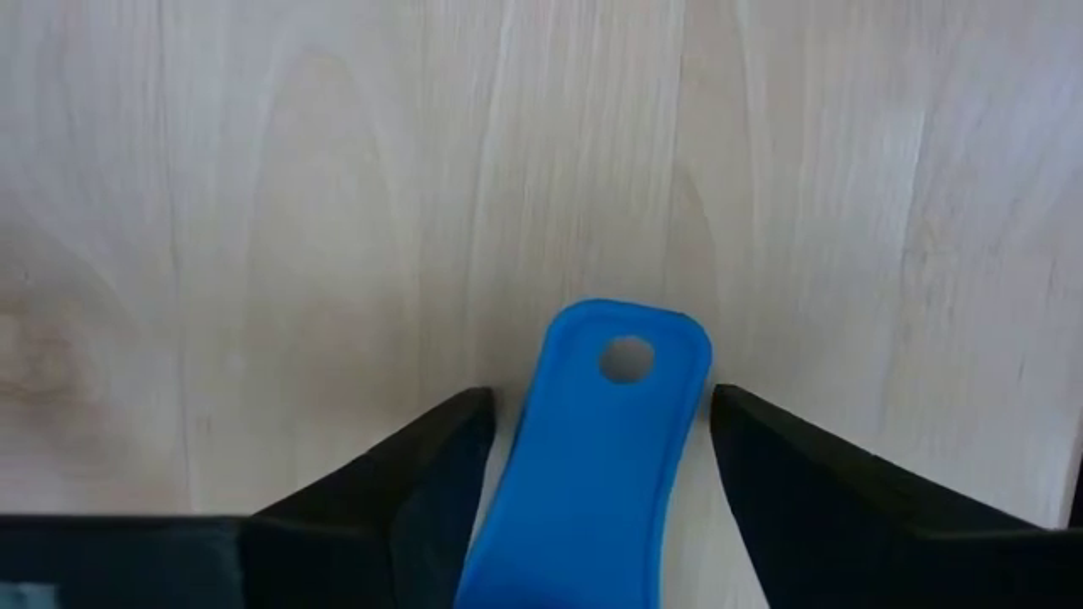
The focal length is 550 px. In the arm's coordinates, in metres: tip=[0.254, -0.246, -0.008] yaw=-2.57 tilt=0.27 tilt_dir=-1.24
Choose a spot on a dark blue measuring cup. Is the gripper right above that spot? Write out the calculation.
Dark blue measuring cup: pixel (566, 552)
Spot straight below the gripper: (596, 405)
Gap right in the image: about -0.007 m
Gap up in the image: about -0.026 m
Image right, in the arm's axes = (cos(yaw), sin(yaw)) = (cos(-2.57), sin(-2.57)) = (-0.841, -0.541)
Image up, in the arm's axes = (-sin(yaw), cos(yaw)) = (0.541, -0.841)
Move = gap right * image right + gap up * image up = -0.007 * (-0.841, -0.541) + (-0.026) * (0.541, -0.841) = (-0.008, 0.026) m
Goal = tip + move = (0.254, -0.246) + (-0.008, 0.026) = (0.246, -0.220) m
Length of the move = sqrt((-0.008)^2 + 0.026^2) = 0.027 m
Lined up (within 0.02 m)? 0.027 >= 0.02, so no
